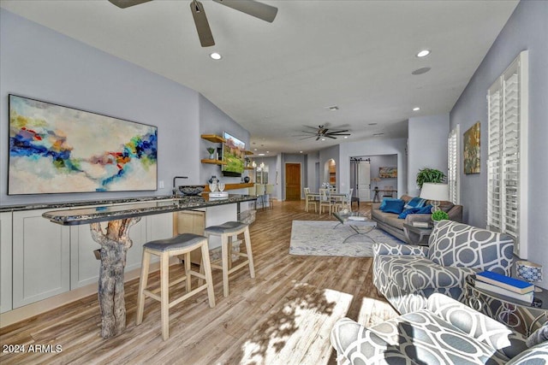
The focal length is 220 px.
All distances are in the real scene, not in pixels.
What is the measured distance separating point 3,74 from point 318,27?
9.73 feet

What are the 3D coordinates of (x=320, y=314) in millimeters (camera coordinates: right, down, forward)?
(418, 1182, 1994)

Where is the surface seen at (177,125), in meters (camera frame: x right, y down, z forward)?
(-1.58, -0.94, 3.64)

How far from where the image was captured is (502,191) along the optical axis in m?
2.19

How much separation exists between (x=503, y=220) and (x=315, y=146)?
27.6 ft

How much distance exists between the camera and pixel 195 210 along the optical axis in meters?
2.93

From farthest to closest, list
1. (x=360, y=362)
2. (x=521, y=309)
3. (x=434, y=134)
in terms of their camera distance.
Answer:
1. (x=434, y=134)
2. (x=521, y=309)
3. (x=360, y=362)

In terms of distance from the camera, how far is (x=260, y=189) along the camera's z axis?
340 inches

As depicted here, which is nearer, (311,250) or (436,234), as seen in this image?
(436,234)

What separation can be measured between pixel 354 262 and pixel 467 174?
2.40 metres

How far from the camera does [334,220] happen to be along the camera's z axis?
655 centimetres

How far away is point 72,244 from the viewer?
220cm

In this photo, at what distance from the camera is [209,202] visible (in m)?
2.18

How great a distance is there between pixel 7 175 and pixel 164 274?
1785 mm

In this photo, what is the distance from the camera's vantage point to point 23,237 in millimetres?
1904

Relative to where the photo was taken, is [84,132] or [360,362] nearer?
[360,362]

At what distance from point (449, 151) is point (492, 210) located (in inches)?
110

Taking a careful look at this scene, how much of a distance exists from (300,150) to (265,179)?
9.26 ft

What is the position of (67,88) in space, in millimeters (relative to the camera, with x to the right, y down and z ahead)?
(-2228, -1015, 2396)

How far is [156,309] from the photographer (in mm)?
2061

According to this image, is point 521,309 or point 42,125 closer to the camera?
point 521,309

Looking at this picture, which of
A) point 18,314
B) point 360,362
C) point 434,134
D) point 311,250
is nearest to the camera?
point 360,362

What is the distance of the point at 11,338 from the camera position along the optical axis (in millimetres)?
1709
